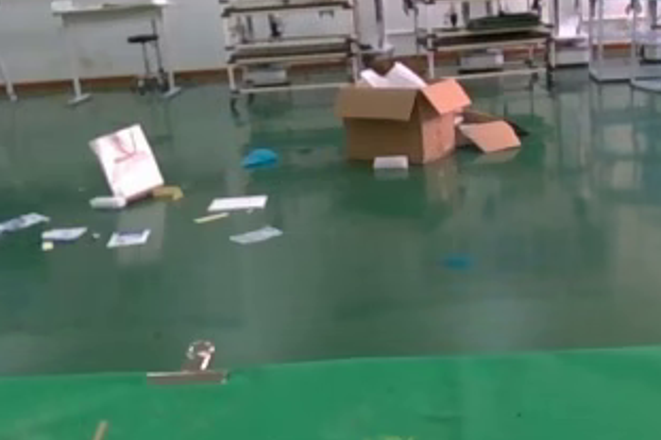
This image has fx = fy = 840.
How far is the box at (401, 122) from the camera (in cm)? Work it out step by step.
Real size ≈ 55.9 cm
Endpoints: (345, 124), (454, 121)
Apparent size = √((454 - 345)² + (124 - 121)²) = 109 px
Distance = focal length × real size / apparent size = 840 × 55.9 / 109 = 430.8 cm
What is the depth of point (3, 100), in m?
6.939
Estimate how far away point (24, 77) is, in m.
6.799
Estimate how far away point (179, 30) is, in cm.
684.3
